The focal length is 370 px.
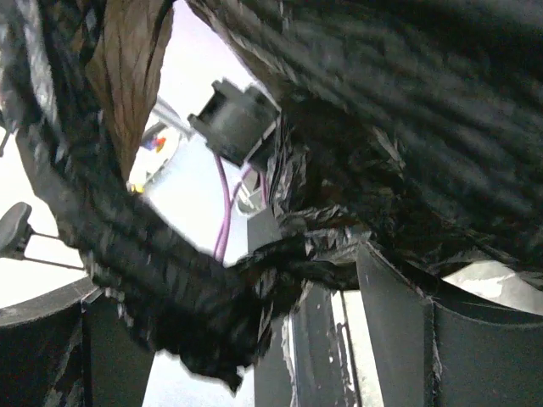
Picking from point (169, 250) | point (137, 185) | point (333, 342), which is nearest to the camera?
point (169, 250)

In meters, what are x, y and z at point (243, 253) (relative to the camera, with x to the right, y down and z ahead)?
(-0.038, 0.067, 0.500)

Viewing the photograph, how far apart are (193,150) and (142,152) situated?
17.7 cm

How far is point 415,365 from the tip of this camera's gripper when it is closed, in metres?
0.076

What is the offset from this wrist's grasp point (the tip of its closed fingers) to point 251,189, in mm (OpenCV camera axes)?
(-28, -39, 401)

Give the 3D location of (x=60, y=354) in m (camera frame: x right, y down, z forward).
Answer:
(-0.042, 0.030, 0.073)

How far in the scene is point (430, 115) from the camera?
83mm

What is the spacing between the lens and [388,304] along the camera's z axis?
10.6 cm

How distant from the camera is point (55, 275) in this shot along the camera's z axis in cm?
199.5

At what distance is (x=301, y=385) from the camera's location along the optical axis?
0.352m

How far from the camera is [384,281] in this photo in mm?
110

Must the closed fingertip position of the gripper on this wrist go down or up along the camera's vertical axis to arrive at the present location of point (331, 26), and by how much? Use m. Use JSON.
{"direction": "up", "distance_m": 0.057}

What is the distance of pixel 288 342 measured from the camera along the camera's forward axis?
1.253 feet

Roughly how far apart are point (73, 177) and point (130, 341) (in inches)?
1.93

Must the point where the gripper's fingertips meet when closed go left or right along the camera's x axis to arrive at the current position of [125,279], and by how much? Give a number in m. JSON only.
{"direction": "left", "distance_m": 0.031}

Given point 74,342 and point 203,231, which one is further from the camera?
point 203,231

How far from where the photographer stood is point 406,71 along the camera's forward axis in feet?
0.263

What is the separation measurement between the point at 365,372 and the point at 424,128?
0.290 meters

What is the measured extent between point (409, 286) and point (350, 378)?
0.890 ft

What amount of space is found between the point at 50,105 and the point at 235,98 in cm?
35.3

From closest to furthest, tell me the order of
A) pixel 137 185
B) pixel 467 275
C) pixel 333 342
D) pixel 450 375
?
pixel 450 375 < pixel 467 275 < pixel 333 342 < pixel 137 185

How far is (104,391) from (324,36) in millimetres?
99

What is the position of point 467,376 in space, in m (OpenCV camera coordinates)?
(0.034, 0.030, 0.062)

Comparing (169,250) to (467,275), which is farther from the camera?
(467,275)

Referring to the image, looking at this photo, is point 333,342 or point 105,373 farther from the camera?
point 333,342

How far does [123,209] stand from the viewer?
82 mm

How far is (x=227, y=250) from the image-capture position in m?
0.526
